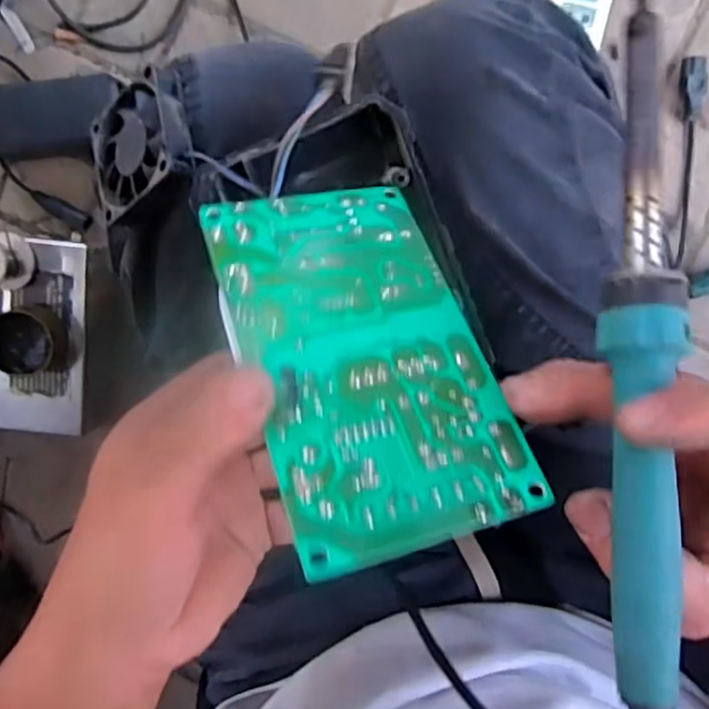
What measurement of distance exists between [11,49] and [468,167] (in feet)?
2.12

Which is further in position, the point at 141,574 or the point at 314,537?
the point at 141,574

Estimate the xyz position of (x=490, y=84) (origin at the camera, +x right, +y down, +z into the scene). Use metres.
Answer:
(0.062, -0.122, 0.301)

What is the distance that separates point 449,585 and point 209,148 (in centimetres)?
25.8

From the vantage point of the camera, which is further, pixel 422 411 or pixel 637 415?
pixel 422 411

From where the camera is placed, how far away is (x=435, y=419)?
231 mm

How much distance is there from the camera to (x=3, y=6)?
2.393 ft

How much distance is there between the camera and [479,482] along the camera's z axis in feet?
0.72

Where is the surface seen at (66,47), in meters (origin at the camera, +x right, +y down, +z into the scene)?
(-0.310, -0.332, 0.730)

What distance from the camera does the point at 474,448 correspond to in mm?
228

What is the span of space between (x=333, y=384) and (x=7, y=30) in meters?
0.72

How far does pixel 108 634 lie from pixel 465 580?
20.5cm

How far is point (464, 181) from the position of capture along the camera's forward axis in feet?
1.02

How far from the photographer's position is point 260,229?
0.870 ft

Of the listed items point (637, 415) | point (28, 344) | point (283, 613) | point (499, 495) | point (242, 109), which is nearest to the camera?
point (637, 415)

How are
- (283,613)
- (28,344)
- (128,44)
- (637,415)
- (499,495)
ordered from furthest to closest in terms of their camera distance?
(128,44) > (28,344) > (283,613) > (499,495) > (637,415)

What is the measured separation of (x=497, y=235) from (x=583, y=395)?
11.7 centimetres

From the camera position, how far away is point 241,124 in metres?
0.32

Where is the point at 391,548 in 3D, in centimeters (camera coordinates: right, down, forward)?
(1.1, 5.9, 20.6)

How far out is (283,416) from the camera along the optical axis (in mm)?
222

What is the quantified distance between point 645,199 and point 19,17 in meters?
0.76

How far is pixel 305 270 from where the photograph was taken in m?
0.26

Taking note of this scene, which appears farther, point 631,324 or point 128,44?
point 128,44
